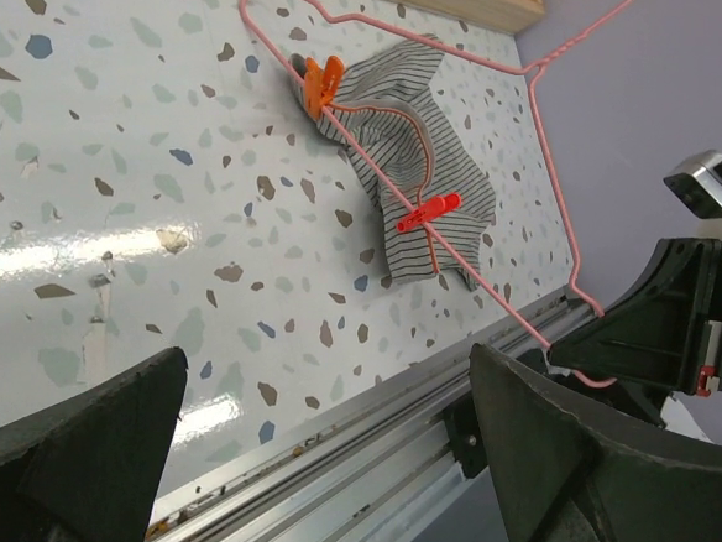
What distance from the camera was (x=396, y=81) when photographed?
0.457 metres

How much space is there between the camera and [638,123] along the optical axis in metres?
0.644

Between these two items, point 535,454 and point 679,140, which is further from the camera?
point 679,140

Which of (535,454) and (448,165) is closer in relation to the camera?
(535,454)

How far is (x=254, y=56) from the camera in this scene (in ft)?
1.231

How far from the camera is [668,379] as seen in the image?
31.8cm

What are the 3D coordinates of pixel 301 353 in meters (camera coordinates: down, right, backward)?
(0.060, -0.044, -0.353)

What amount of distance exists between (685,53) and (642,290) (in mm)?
437

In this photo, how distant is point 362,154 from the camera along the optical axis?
40.4 cm

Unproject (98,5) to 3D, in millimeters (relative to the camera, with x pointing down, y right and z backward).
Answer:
(-165, -163, -296)

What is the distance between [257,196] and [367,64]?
0.654ft

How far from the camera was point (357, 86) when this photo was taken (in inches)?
16.96

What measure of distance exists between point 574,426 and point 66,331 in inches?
10.05

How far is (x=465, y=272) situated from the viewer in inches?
20.07

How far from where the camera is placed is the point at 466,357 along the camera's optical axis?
496 millimetres

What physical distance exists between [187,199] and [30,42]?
4.65 inches

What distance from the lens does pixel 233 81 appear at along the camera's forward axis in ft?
1.170

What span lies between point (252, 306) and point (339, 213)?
11.9 cm

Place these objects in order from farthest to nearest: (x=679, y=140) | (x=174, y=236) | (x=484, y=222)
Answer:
(x=679, y=140) → (x=484, y=222) → (x=174, y=236)

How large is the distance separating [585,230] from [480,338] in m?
0.315

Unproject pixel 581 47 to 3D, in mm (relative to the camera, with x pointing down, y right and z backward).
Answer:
(-311, 307, -673)

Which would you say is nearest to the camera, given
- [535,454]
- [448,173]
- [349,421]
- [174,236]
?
[535,454]

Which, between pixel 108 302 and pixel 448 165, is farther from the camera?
pixel 448 165
